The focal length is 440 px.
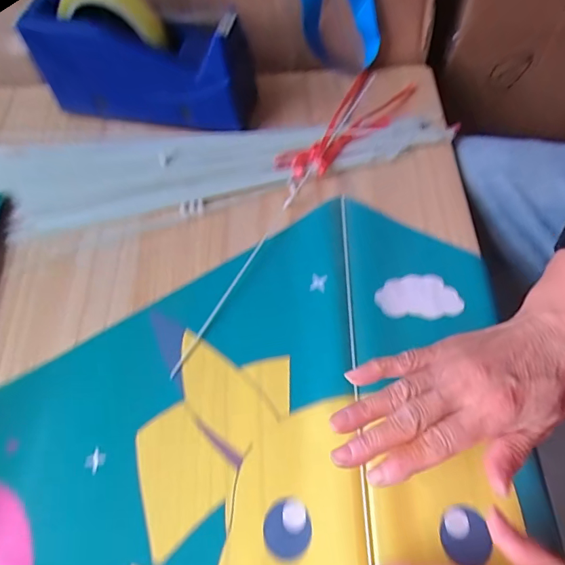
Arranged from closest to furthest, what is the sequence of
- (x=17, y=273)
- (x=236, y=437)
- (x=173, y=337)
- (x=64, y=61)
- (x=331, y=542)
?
(x=331, y=542) < (x=236, y=437) < (x=173, y=337) < (x=17, y=273) < (x=64, y=61)

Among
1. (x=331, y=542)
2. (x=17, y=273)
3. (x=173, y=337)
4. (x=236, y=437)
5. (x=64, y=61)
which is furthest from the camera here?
(x=64, y=61)

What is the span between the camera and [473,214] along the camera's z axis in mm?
428

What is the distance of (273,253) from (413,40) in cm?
31.7

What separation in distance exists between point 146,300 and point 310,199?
7.10 inches

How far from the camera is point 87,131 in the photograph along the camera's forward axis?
0.478 metres

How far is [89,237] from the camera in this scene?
0.407 metres

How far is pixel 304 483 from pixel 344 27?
18.61 inches

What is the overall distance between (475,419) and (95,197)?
0.383m

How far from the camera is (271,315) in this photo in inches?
14.42

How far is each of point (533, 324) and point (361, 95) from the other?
12.19 inches

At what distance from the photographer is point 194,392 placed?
1.105 feet

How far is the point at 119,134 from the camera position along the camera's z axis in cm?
46.7

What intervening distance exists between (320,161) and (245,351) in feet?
0.632

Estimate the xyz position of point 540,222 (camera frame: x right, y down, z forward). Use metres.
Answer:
(0.246, -0.057, 0.412)

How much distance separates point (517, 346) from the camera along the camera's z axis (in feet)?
0.858

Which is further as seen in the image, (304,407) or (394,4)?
(394,4)

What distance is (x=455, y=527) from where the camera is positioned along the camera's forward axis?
11.16 inches

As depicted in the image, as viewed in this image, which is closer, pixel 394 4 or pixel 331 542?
pixel 331 542

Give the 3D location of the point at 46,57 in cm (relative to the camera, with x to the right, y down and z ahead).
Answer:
(-22.7, -21.6, 44.3)

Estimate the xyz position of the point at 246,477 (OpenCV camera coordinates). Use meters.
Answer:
(-0.025, 0.139, 0.306)

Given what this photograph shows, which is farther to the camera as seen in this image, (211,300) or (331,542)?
(211,300)

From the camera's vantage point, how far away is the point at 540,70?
545 mm
